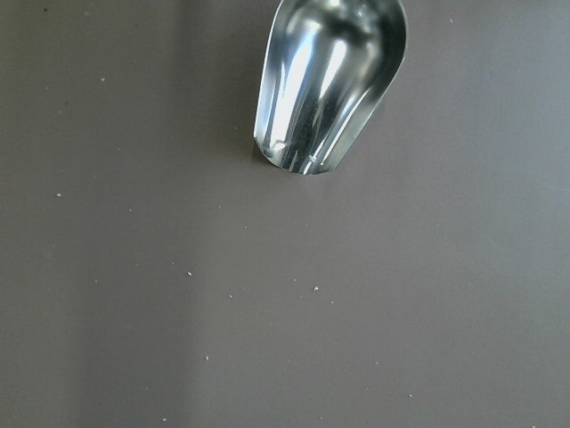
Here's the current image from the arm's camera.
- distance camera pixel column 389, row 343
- about 344 mm
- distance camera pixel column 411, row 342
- about 345 mm
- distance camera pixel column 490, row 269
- about 350 mm
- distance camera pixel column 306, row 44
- about 327 mm
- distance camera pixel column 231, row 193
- about 331 mm
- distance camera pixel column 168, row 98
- about 326 mm
